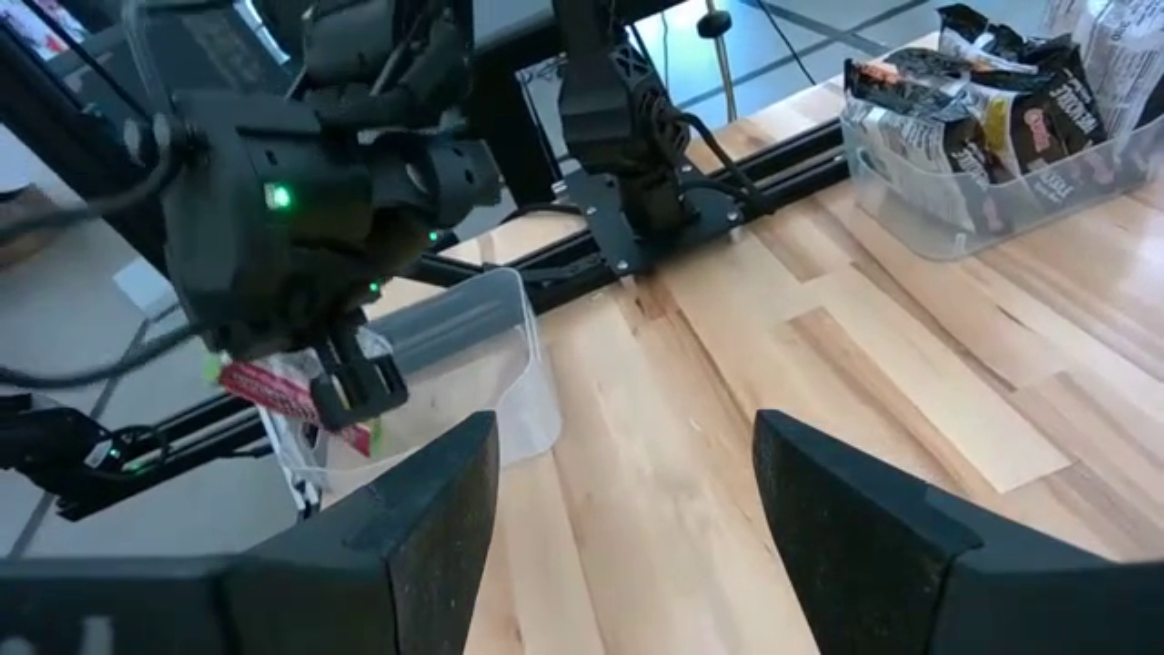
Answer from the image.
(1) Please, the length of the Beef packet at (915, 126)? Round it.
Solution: 16 cm
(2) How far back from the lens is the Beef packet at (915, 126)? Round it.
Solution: 38 cm
